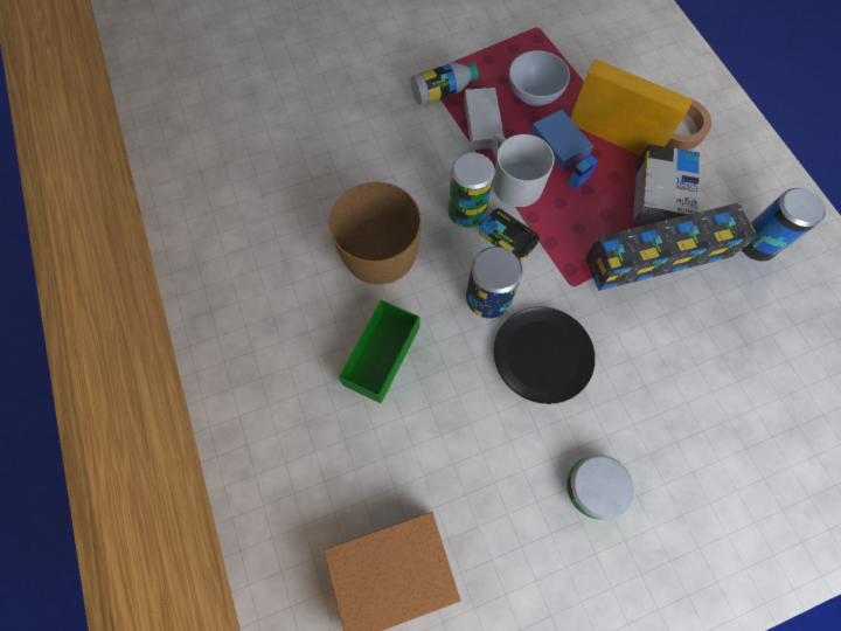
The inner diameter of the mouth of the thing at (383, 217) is 135 millimeters.
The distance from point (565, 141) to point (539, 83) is 155 millimeters.
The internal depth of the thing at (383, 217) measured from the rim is 92 millimeters.
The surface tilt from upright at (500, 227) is 90 deg.
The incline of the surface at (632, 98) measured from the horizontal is 89 deg.
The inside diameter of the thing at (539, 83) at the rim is 103 millimeters.
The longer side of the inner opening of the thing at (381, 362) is 131 millimeters.
